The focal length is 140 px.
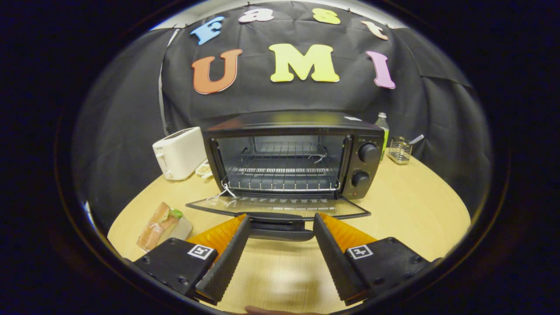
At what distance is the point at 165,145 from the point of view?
0.321 metres

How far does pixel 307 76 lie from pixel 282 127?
0.571m

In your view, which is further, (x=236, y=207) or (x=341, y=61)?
(x=341, y=61)

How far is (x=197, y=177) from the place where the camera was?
1.335 ft

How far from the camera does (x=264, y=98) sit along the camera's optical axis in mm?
630

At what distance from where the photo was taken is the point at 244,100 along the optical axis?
2.072 ft

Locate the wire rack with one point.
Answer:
(282, 173)

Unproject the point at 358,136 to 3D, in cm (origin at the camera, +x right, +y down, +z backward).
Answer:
(12.3, -4.4, -20.5)

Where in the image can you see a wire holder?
[400, 150]

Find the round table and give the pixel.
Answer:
(411, 205)

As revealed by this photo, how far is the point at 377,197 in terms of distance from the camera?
0.273 m

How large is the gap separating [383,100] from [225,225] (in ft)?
3.012

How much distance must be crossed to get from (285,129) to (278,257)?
0.229m

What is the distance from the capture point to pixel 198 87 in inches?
22.33

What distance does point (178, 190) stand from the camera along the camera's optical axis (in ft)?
1.062

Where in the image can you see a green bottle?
[384,125]

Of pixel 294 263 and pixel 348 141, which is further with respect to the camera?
pixel 348 141

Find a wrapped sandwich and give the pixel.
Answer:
(158,225)

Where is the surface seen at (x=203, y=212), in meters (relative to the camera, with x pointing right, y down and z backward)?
(-0.179, 0.135, -0.255)

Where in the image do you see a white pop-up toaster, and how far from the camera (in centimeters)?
[179,153], 36.5 centimeters

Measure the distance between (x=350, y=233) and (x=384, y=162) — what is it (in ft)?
1.548

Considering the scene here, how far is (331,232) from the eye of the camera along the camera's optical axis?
97mm
